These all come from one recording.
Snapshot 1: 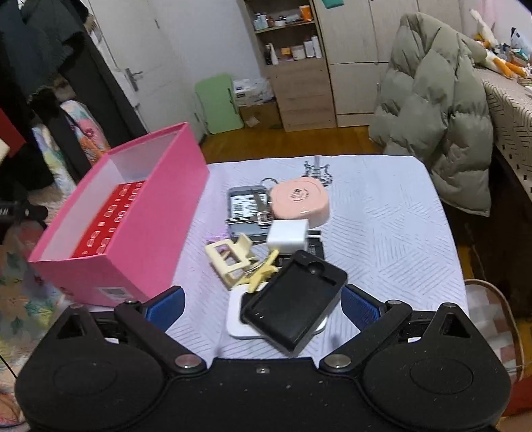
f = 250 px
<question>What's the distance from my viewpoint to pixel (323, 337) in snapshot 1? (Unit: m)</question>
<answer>0.205</answer>
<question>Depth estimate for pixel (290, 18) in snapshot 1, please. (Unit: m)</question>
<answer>1.476</answer>
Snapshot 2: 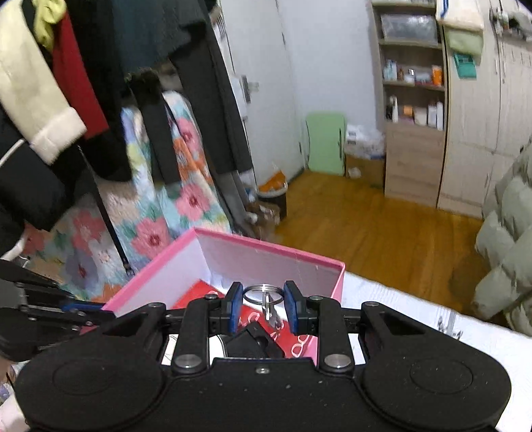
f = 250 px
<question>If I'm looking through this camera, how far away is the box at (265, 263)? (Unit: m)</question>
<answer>0.287</answer>
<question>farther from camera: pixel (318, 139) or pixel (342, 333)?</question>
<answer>pixel (318, 139)</answer>
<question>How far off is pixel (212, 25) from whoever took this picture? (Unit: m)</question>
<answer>0.694</answer>
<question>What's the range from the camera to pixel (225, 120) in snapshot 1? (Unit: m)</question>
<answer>2.411</answer>
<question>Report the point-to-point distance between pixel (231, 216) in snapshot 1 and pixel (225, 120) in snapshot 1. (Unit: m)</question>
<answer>2.324</answer>
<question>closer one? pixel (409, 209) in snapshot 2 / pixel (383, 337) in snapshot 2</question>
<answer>pixel (383, 337) in snapshot 2</answer>
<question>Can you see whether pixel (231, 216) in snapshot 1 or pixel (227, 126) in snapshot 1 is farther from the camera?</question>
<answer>pixel (227, 126) in snapshot 1</answer>
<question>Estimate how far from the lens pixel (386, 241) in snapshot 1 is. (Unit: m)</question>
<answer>0.261</answer>
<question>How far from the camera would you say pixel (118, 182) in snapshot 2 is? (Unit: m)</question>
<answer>0.672</answer>
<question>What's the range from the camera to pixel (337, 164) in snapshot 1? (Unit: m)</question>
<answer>0.384</answer>
